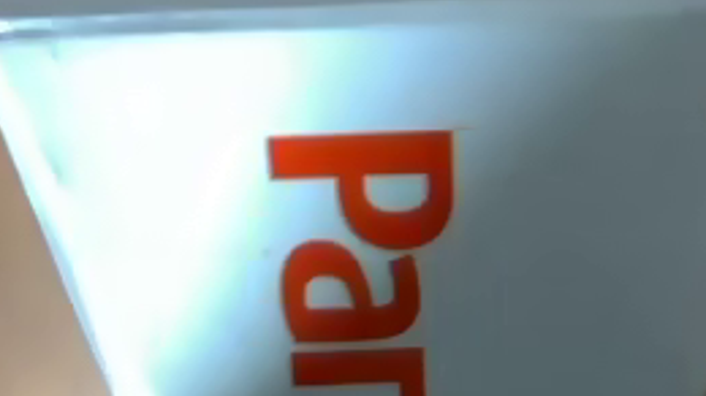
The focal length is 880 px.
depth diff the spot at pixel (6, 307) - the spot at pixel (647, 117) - 18.8 centimetres
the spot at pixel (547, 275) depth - 5.5 centimetres
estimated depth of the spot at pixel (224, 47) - 5.1 centimetres
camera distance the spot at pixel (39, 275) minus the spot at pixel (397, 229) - 16.7 centimetres
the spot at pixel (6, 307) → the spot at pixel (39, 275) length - 2.5 centimetres
